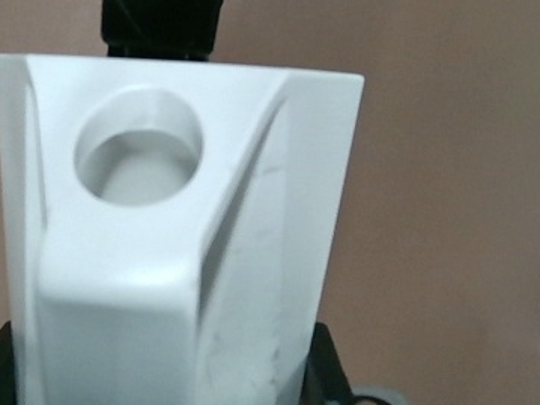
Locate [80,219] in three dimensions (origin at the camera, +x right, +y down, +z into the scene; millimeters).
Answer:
(-33, 3, 100)

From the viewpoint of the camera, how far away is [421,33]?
0.60 m

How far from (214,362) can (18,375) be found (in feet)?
0.16

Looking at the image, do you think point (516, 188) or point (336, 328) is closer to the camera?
point (336, 328)

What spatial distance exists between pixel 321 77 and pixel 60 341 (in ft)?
0.23

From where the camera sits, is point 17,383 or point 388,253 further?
point 388,253

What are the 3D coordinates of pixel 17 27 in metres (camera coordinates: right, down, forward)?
(-0.233, -0.161, 0.504)

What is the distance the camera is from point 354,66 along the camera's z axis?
581 millimetres

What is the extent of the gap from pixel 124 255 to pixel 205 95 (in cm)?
3.5

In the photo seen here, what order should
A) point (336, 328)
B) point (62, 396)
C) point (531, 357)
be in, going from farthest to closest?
point (531, 357) → point (336, 328) → point (62, 396)

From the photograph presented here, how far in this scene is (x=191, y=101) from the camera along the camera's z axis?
111 mm

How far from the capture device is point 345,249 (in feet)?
1.84

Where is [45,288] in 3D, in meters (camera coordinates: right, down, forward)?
(-0.037, 0.014, 0.094)

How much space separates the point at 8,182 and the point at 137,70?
3.6cm

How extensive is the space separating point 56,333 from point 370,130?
1.668 feet

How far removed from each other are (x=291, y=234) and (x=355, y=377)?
1.509ft

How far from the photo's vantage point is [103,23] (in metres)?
0.15

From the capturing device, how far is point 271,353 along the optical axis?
0.14 m

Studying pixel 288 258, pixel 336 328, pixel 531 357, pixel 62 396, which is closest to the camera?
pixel 62 396

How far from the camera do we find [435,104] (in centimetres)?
59.8

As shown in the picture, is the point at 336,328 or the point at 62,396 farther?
the point at 336,328

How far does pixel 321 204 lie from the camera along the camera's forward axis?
0.13m

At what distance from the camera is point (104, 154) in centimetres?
11.1
